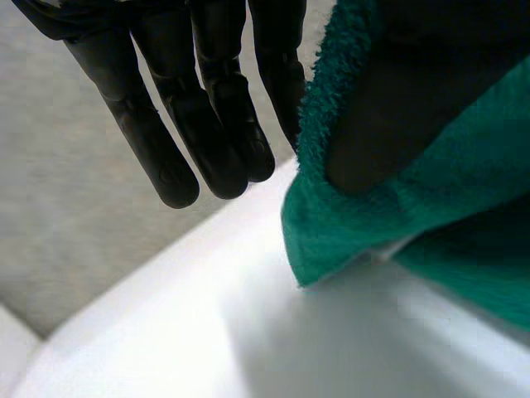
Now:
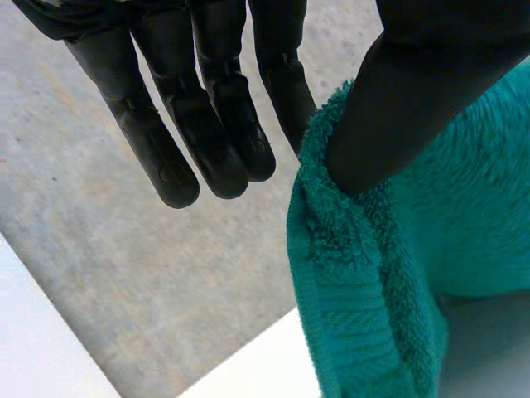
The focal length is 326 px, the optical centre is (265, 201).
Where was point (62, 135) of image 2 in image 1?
out of view
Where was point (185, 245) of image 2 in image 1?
[76, 128]
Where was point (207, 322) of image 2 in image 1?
[114, 225]
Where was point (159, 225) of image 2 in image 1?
[34, 99]
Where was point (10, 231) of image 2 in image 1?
out of view
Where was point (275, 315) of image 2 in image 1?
[200, 216]
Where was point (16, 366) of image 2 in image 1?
out of view
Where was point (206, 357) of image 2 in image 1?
[117, 265]
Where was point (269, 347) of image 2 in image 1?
[187, 249]
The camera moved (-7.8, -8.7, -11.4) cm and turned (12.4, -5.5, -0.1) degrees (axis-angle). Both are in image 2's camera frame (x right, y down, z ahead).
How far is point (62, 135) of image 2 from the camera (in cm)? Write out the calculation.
Same point in image 1: out of view, so can't triangulate
Depth by eye: about 59.4 cm
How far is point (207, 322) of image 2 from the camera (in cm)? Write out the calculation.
Same point in image 1: (114, 225)
Lens distortion: small
Corrected for the turn = (114, 225) rotated by (-12.4, 5.5, 0.1) degrees = (145, 296)
Parallax in x = 145 - 207 = -62 px
Pixels from centre = 145 - 265 = -120 px
Depth = (focal length * move right - pixels from centre * move ahead) / parallax = (326 * (-7.8) - (-120) * (-11.4)) / (-62) = (-2542.8 - 1368) / (-62) = -3910.8 / (-62) = 63.1 cm
